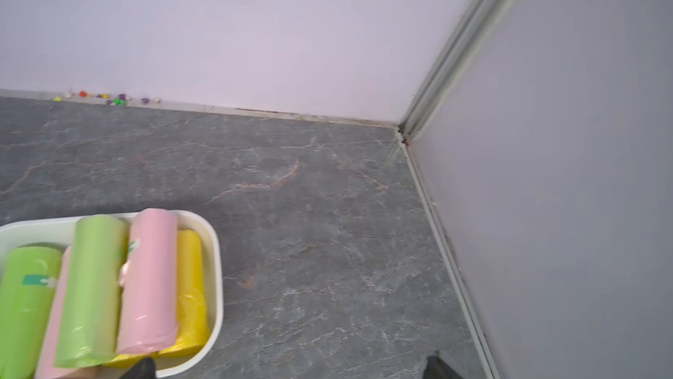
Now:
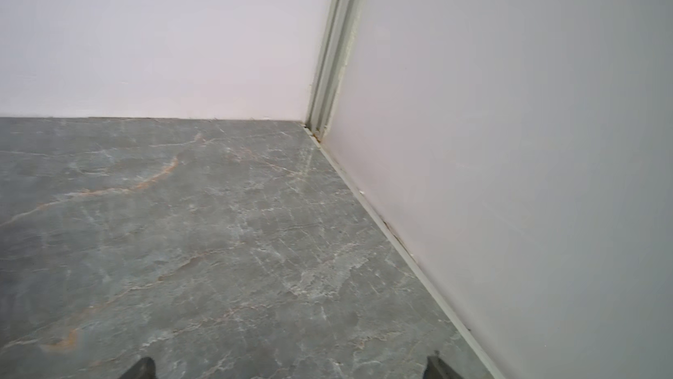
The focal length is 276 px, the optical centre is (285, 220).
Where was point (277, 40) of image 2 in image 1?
[394, 71]
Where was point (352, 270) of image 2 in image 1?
[408, 277]
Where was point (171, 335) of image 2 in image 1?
[297, 292]
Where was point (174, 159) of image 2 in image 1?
[297, 162]
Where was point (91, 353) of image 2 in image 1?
[260, 292]
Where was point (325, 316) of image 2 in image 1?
[384, 304]
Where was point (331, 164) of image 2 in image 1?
[414, 180]
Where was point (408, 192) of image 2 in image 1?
[470, 226]
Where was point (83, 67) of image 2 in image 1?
[245, 82]
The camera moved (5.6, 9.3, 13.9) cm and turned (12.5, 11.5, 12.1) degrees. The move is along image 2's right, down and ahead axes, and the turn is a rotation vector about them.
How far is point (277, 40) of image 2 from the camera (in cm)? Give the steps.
Match in image 1: (394, 71)
Lens distortion: small, but non-square pixels can throw off triangulation
Depth ~ 40.4 cm
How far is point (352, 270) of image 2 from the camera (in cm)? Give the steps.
Match in image 1: (408, 277)
Lens distortion: small
Corrected for the turn = (408, 277) rotated by (-12.5, -11.5, -12.1) degrees = (367, 315)
Shift in y = 315 - 270 = 45 px
Pixels from centre = 315 - 220 = 95 px
Depth = (focal length * move down - pixels from centre * move ahead) / shift = (276 * 9.3 - 95 * 13.9) / 45 = (2566.8 - 1320.5) / 45 = 1246.3 / 45 = 27.7 cm
